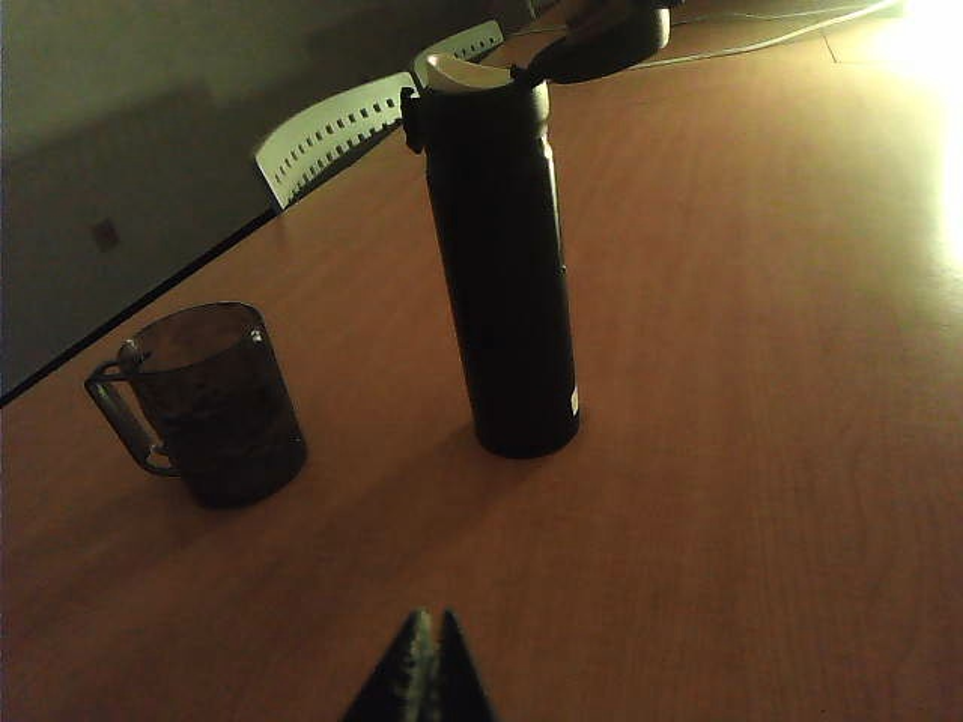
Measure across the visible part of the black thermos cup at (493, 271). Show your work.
Actual size: about 6.1 cm
Endpoints: (446, 276), (563, 264)
Apparent size = sqrt((563 - 446)^2 + (276 - 264)^2) = 118 px
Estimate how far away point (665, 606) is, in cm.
30.2
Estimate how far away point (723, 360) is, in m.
0.452
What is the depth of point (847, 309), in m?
0.479
